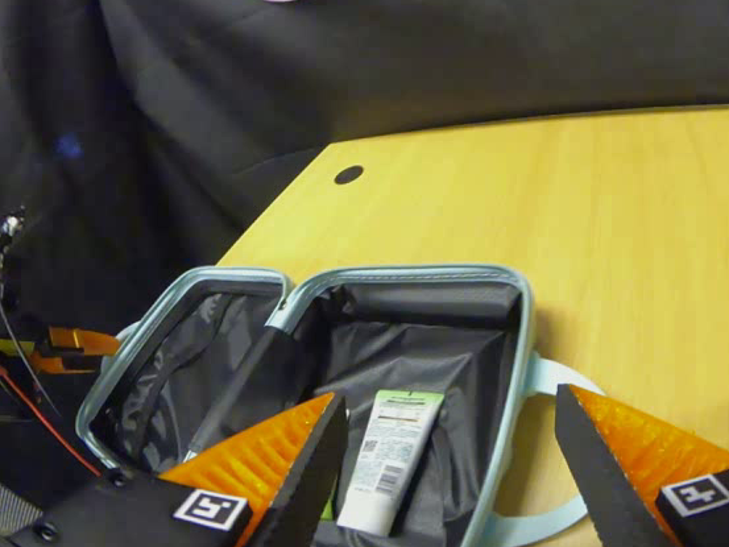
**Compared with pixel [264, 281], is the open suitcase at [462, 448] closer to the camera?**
Yes.

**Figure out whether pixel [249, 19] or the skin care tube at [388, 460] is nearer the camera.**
The nearer to the camera, of the skin care tube at [388, 460] and pixel [249, 19], is the skin care tube at [388, 460].

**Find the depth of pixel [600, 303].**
The estimated depth of pixel [600, 303] from the camera is 32.9 cm.

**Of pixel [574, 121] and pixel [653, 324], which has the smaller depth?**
Checking pixel [574, 121] against pixel [653, 324], the one with less depth is pixel [653, 324].

